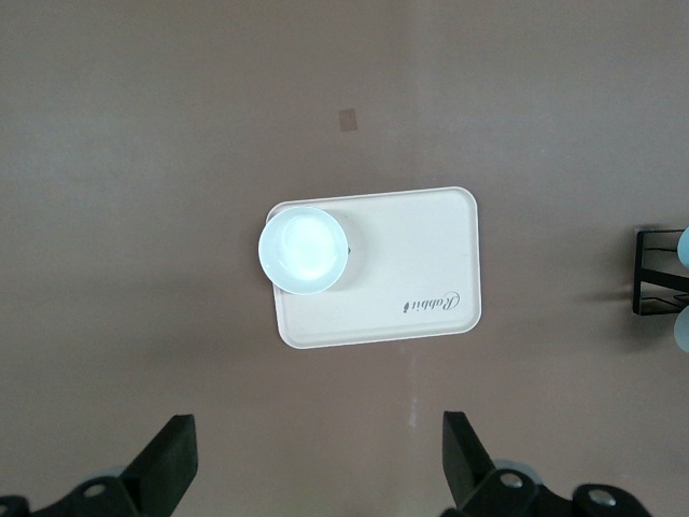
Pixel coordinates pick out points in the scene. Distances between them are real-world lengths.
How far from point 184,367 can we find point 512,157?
57.8 cm

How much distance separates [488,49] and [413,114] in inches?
5.36

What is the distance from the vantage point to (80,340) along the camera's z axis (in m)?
0.617

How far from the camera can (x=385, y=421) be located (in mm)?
655

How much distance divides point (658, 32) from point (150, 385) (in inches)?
35.29

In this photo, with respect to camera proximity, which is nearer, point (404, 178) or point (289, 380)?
point (404, 178)

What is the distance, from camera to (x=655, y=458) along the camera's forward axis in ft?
2.244

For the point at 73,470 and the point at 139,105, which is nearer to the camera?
the point at 139,105

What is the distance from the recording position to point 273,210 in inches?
23.51

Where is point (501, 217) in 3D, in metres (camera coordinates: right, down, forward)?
(0.226, -0.068, 0.615)

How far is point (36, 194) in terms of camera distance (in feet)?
1.914

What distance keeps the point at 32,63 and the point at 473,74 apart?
0.600 m

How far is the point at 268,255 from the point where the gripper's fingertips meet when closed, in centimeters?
41.9

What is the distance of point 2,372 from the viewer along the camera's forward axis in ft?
2.032

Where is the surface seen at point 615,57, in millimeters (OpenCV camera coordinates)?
(379, -291, 585)

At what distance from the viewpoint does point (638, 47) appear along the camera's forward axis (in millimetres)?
585

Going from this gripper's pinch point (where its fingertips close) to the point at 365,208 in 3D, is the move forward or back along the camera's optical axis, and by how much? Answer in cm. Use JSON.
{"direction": "forward", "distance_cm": 43.9}

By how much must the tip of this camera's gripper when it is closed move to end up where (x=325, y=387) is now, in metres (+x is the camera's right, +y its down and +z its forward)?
(-0.024, 0.129, 0.479)

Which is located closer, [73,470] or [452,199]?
[452,199]

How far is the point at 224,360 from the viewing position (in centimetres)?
63.0

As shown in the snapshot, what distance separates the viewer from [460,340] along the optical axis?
2.102 feet

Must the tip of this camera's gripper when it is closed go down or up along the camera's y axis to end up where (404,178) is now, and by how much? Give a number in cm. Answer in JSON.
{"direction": "up", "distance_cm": 18.4}

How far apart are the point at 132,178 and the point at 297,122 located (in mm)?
246

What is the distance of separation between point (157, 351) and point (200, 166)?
28.3 cm

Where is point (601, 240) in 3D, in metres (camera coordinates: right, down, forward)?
(0.383, -0.034, 0.626)
